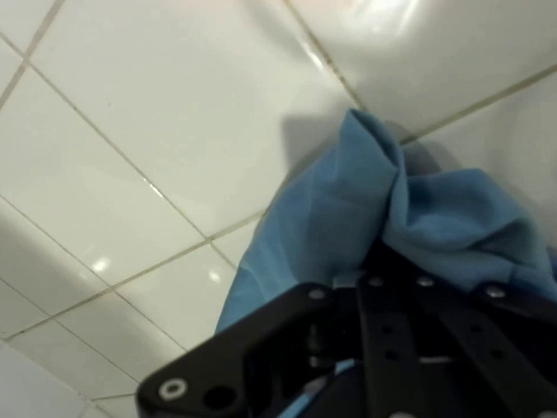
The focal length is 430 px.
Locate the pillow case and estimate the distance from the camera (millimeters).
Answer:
(322,215), 135 millimeters

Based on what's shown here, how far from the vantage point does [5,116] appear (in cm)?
21.9

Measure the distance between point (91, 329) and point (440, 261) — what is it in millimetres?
315

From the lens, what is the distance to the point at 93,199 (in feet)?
0.773

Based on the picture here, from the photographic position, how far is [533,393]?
0.237 feet

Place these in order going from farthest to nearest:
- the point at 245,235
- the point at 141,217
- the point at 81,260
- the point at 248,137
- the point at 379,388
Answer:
the point at 81,260, the point at 141,217, the point at 245,235, the point at 248,137, the point at 379,388

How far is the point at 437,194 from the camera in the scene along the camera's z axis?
0.451 ft

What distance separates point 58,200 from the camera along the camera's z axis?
249 mm

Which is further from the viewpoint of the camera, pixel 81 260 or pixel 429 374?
pixel 81 260

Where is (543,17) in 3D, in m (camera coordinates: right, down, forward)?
(0.070, -0.051, 0.109)

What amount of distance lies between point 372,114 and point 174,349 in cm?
25.0

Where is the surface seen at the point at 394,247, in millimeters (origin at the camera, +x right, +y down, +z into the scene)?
(36, 12, 130)

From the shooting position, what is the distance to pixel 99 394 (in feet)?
1.516

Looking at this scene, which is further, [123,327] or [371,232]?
[123,327]

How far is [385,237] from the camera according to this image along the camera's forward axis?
5.23 inches

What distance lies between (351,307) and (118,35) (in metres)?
0.131

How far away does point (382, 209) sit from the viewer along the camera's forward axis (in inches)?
5.13

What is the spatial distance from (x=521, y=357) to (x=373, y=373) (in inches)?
1.26
